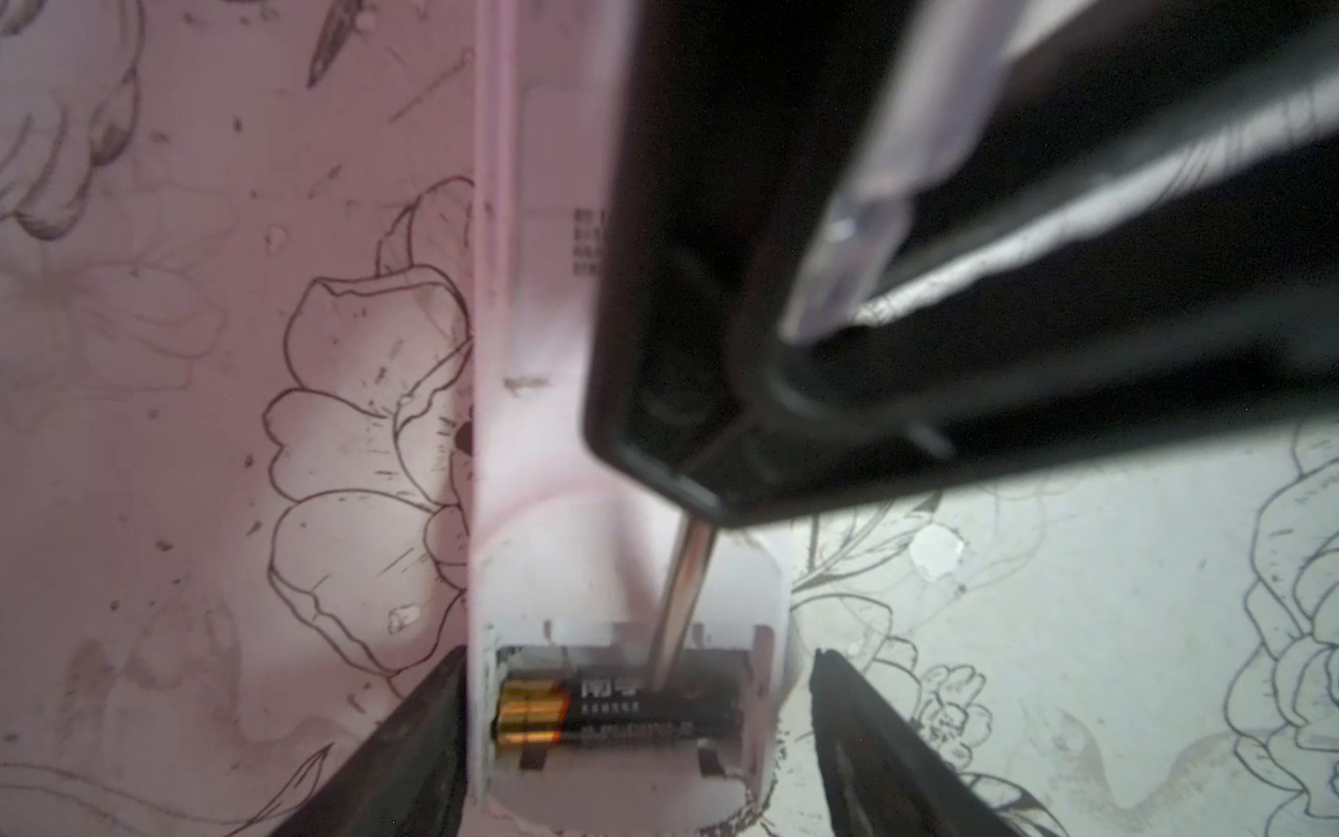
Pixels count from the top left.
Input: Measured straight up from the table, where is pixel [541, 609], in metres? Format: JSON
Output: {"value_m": 0.02}
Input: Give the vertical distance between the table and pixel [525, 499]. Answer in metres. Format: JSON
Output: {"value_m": 0.02}
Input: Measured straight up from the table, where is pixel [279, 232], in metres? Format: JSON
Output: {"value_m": 0.00}
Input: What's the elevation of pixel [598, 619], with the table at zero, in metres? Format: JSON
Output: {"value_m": 0.02}
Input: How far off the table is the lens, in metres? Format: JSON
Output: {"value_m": 0.09}
